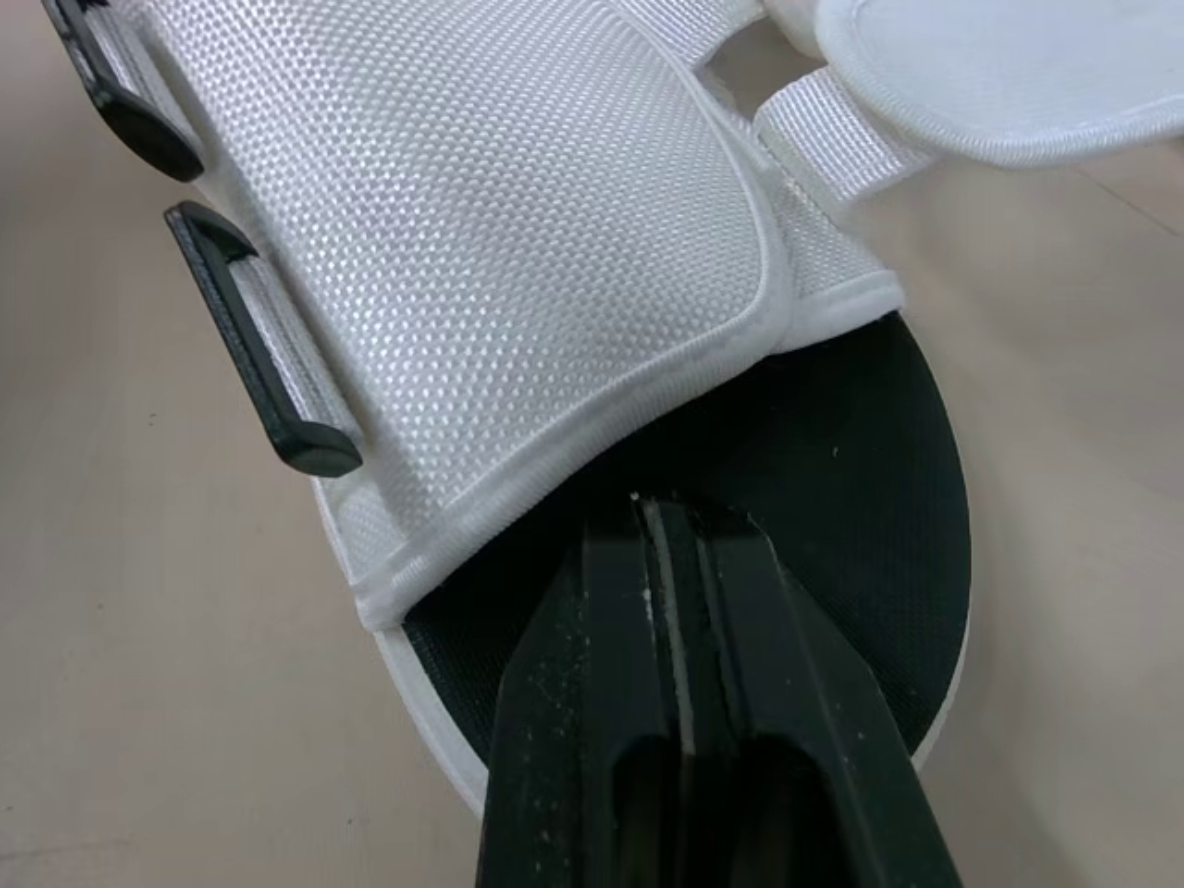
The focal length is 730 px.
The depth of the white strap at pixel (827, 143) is 0.116 m.
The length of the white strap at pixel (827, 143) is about 0.024 m.
